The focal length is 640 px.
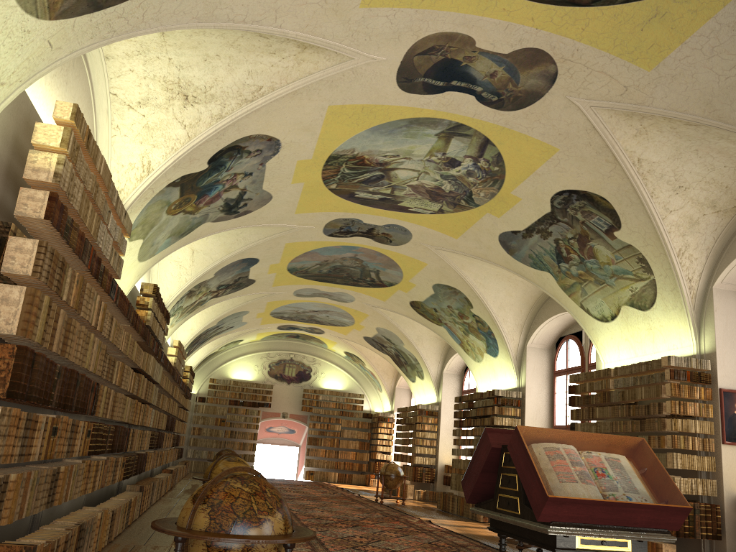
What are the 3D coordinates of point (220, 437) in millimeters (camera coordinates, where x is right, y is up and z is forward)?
(-7706, -7754, 33249)

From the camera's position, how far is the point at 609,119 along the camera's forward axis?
10.3 metres

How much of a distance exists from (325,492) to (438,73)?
1880cm

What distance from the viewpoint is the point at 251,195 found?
1362 cm

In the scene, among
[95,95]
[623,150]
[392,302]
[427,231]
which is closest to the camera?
[95,95]

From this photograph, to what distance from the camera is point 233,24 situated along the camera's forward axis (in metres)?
7.72

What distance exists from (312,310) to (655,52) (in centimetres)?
2073

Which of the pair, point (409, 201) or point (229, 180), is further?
point (409, 201)

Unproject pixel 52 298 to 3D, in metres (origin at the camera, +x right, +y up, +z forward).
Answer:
(-3.43, -0.11, 6.93)

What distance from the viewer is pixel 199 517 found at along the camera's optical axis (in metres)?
4.68

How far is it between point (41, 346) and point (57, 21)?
3.13 metres

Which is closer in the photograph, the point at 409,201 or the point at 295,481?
the point at 409,201

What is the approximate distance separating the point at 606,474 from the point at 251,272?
16231mm

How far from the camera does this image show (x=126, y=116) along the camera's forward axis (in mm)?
9722

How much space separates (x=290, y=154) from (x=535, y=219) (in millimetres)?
5559

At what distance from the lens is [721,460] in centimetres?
1137

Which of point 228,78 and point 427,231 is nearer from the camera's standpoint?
point 228,78

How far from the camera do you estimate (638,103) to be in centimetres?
969

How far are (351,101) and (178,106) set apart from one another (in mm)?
2792

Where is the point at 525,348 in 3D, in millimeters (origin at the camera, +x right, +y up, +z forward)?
(4855, -1839, 19702)

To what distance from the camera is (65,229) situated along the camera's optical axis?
263 inches

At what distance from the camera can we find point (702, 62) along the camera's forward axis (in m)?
8.54

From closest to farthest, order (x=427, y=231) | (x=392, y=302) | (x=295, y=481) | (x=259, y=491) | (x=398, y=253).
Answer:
(x=259, y=491)
(x=427, y=231)
(x=398, y=253)
(x=392, y=302)
(x=295, y=481)
